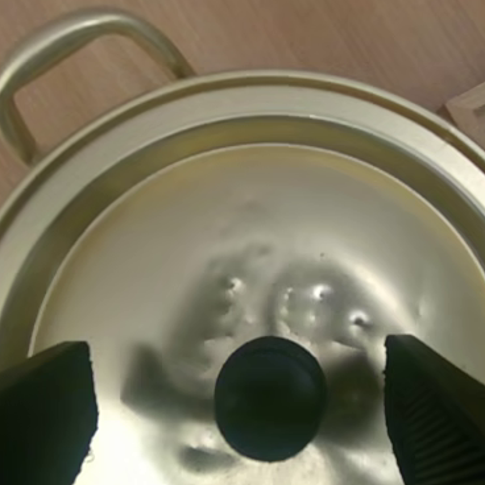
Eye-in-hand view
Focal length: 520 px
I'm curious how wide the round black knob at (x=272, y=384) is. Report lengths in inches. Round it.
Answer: Around 1 inch, I'd say.
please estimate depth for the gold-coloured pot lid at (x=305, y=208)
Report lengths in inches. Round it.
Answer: I'd estimate 6 inches.
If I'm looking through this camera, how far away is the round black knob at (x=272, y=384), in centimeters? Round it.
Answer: Maybe 12 centimeters.
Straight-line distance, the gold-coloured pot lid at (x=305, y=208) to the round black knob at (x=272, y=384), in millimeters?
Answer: I'd say 49 millimeters.
